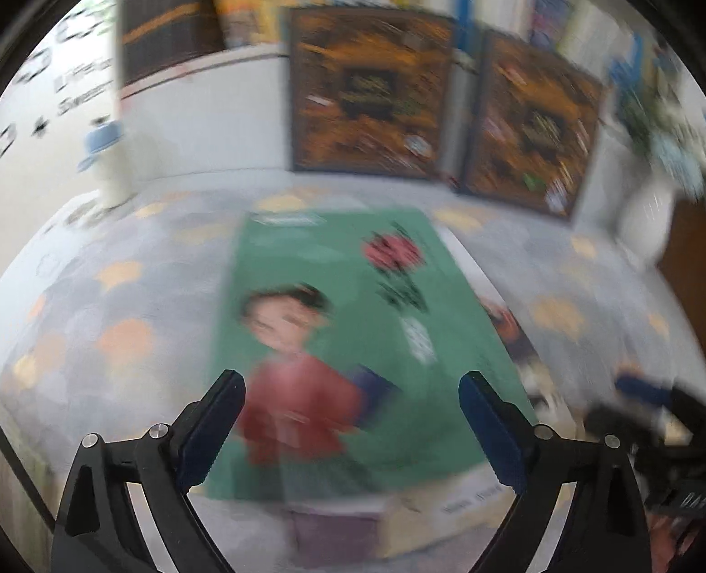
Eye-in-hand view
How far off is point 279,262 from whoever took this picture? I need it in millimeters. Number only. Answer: 201
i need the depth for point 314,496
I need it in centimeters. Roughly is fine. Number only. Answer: 9
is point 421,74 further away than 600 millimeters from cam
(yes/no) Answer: no
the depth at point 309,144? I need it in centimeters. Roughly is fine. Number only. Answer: 32
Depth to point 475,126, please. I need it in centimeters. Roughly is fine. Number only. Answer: 26
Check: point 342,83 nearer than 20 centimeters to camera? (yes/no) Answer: no
